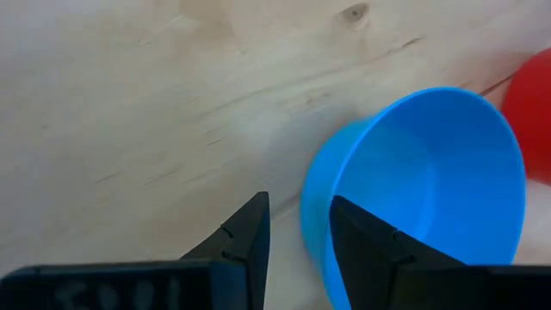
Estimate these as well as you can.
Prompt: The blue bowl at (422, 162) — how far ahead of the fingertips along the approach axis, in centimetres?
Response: 5.9 centimetres along the approach axis.

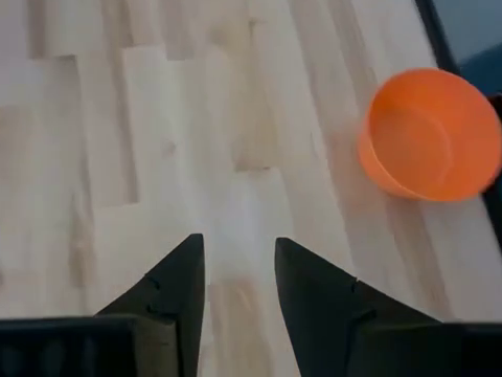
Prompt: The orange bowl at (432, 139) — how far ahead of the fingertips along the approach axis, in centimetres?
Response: 22.6 centimetres along the approach axis.

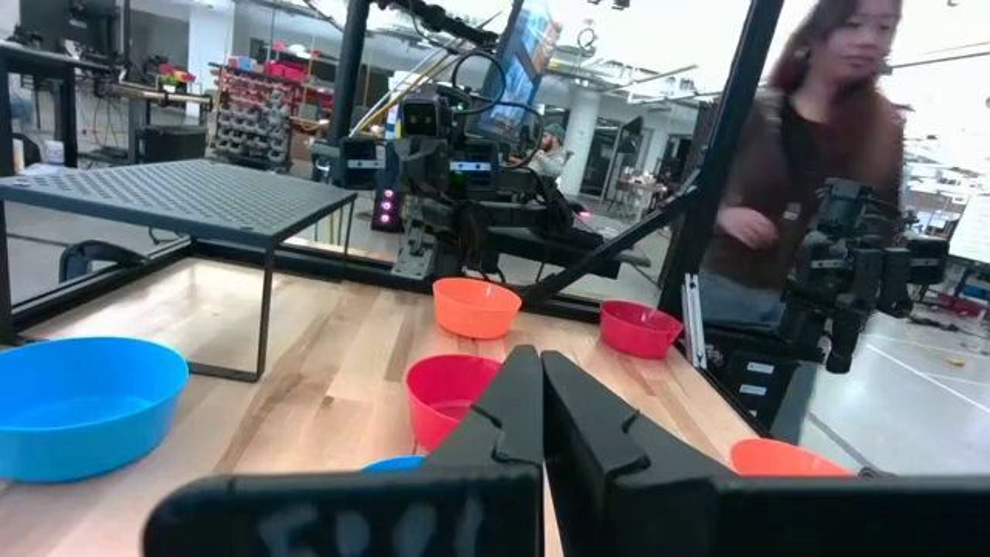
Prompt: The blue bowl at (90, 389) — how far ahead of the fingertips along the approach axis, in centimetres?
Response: 20.8 centimetres along the approach axis.

